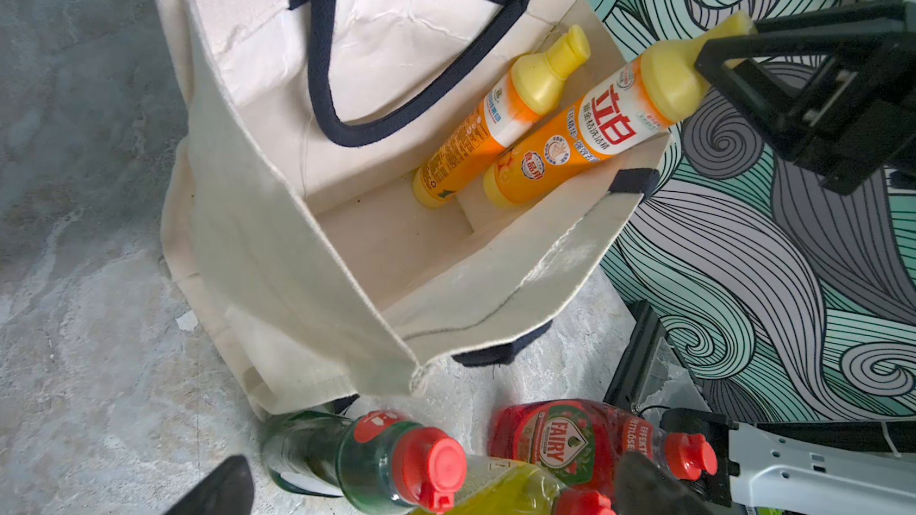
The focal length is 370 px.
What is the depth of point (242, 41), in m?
0.150
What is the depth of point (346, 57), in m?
0.246
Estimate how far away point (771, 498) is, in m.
0.368
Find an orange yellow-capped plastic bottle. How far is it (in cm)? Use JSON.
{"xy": [522, 98], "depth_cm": 33.1}
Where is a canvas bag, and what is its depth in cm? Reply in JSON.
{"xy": [366, 48], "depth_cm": 25.1}
